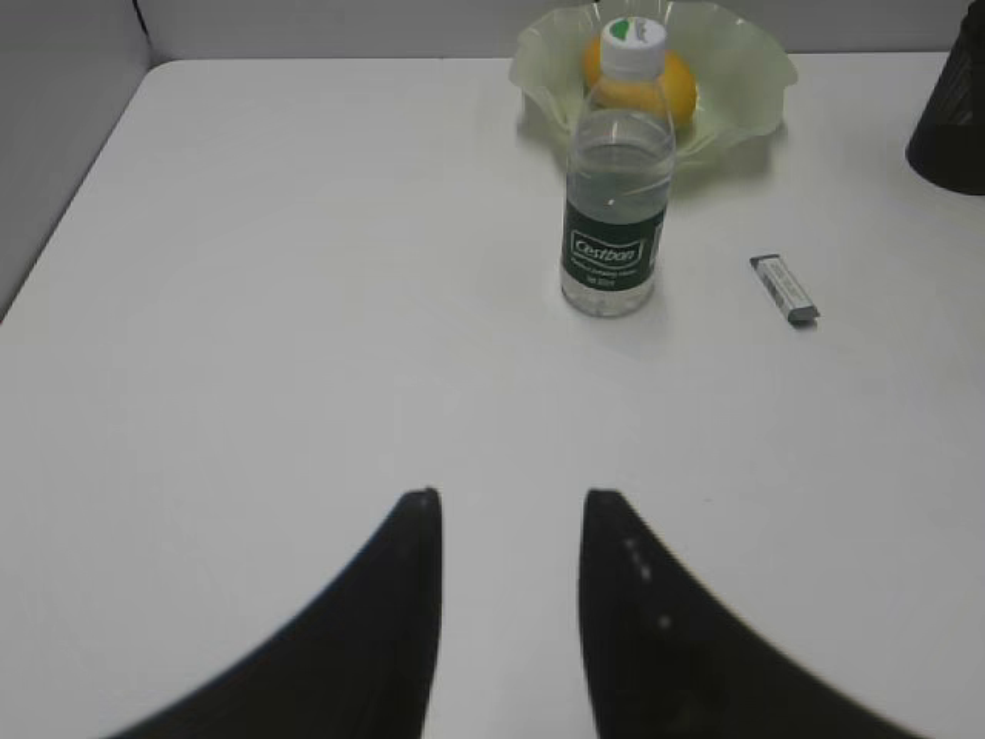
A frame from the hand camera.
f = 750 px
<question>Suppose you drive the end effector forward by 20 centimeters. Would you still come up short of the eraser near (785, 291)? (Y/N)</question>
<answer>Y</answer>
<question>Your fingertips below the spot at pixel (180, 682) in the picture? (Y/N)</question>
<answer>N</answer>
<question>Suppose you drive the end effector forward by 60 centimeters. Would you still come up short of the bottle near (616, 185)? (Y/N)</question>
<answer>N</answer>
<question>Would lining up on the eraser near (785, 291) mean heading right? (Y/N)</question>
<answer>Y</answer>
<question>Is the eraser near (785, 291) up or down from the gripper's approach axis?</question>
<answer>Down</answer>
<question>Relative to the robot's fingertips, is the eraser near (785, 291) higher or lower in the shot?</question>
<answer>Higher</answer>
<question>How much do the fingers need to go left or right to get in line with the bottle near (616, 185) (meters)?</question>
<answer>Right: 0.061 meters</answer>
